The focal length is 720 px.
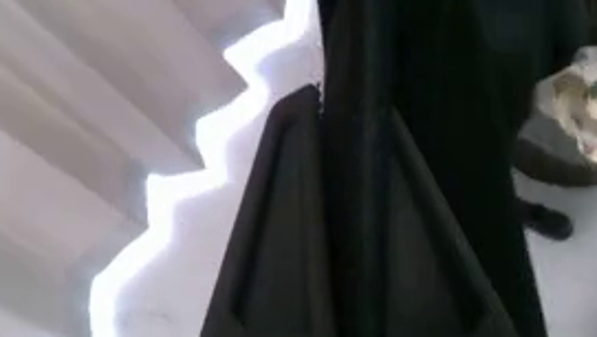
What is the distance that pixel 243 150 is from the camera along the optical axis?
4.747ft

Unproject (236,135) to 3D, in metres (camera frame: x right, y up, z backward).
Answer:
(-0.129, 0.070, -1.476)

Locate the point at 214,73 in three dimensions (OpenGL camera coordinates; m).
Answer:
(-0.170, 0.193, -1.436)

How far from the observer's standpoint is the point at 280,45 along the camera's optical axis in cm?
154.4

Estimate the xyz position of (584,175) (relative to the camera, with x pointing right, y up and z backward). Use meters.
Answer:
(0.432, -0.009, -1.103)

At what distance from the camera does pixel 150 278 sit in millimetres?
1380

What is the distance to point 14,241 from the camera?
4.021 ft

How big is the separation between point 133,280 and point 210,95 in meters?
0.400

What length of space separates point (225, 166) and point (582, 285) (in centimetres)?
69.7

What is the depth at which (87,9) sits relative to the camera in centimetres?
117.8

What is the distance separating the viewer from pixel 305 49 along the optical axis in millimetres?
1515

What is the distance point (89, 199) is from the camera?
1295 millimetres

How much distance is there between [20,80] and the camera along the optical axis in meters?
1.139

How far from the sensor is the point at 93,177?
1294mm
